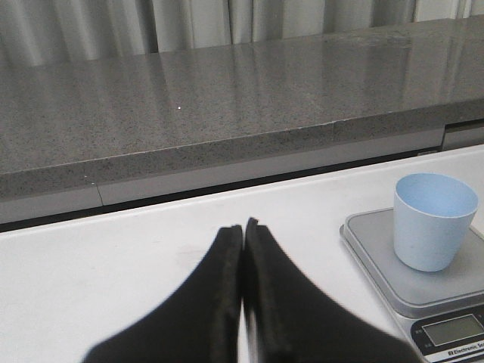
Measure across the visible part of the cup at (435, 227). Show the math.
True span ≈ 9.9 cm
Opposite edges: (435, 174), (435, 271)
Apparent span = 271 − 174 = 97 px
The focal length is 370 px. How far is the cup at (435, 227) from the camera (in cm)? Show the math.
Depth = focal length × true span ÷ apparent span = 370 × 9.9 ÷ 97 = 37.8 cm
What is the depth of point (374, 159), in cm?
65.5
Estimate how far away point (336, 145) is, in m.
0.615
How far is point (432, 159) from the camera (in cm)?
65.1
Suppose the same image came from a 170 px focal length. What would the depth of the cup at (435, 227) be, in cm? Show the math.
Depth = focal length × true span ÷ apparent span = 170 × 9.9 ÷ 97 = 17.4 cm
